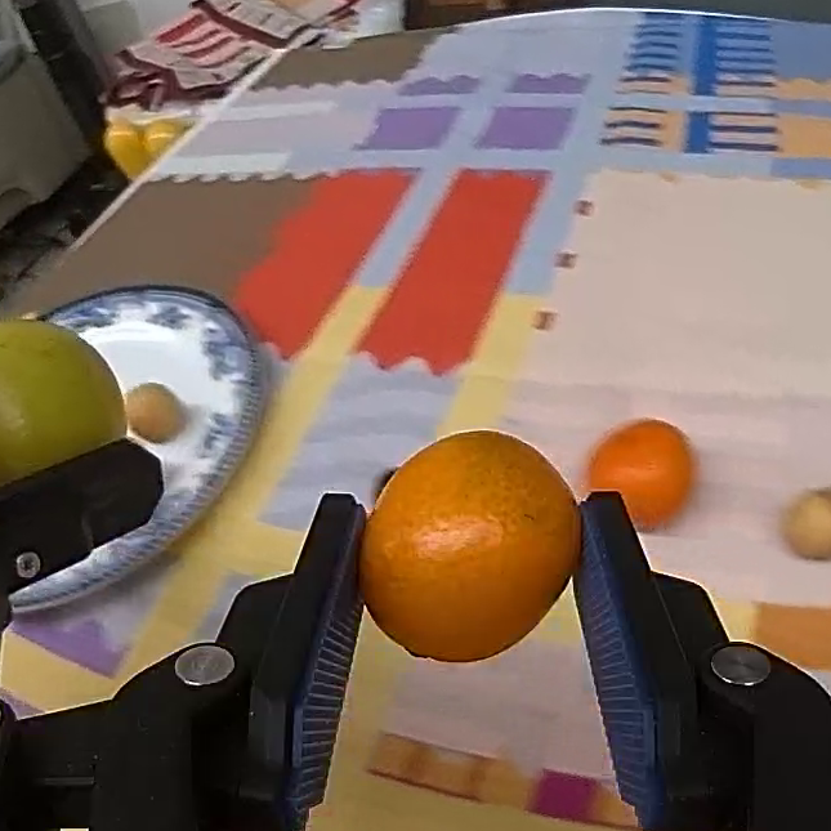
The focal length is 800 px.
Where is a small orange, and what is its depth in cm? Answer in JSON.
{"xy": [468, 552], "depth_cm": 10.2}
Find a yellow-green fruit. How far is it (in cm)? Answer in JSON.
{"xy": [9, 401], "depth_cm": 13.5}
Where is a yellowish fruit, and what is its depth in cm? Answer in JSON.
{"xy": [818, 522], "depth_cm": 24.7}
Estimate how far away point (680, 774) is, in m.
0.062
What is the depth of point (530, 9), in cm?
137.2
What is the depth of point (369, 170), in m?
0.530
